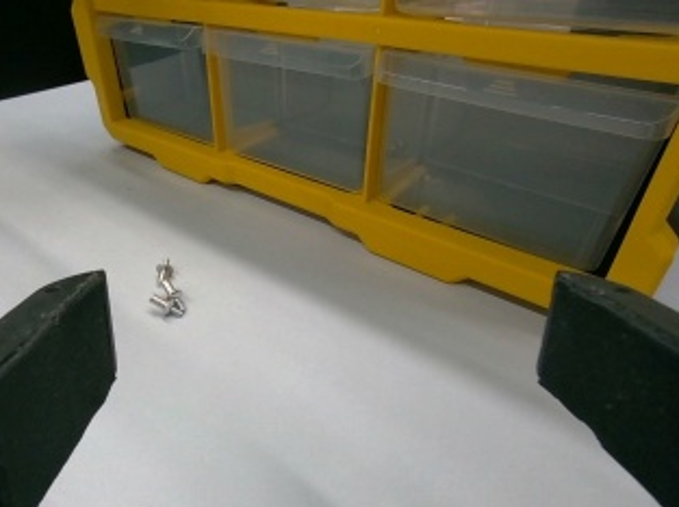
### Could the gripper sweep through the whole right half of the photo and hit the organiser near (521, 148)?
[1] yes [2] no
1

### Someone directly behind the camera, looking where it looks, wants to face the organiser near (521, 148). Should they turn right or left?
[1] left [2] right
2

